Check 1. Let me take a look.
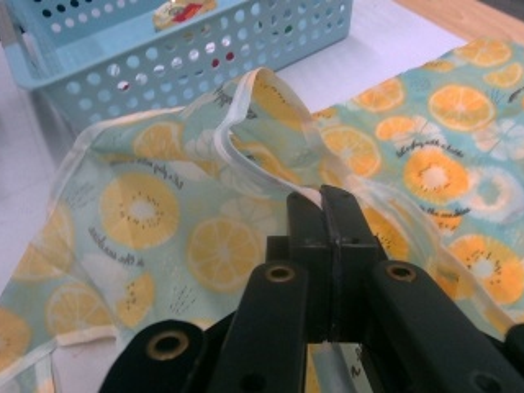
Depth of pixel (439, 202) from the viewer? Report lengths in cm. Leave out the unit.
23.7
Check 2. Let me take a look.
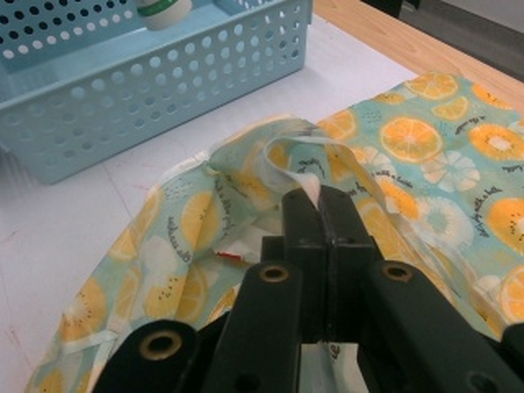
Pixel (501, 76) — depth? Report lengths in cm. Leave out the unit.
36.6
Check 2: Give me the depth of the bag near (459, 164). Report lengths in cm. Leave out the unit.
26.7
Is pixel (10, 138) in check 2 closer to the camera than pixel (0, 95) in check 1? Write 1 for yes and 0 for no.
1
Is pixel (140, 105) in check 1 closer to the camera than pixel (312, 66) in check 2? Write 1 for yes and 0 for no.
1
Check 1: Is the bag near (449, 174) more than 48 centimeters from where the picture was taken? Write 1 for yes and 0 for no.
0
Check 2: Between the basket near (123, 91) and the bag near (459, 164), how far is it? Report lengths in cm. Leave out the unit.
26.4
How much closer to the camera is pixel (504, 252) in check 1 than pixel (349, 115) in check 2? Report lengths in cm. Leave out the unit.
9.9
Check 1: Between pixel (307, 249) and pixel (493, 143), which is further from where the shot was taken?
pixel (493, 143)
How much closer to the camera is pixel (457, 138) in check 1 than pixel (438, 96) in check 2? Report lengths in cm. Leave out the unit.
4.8
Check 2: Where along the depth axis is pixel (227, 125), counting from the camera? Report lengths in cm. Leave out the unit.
32.7
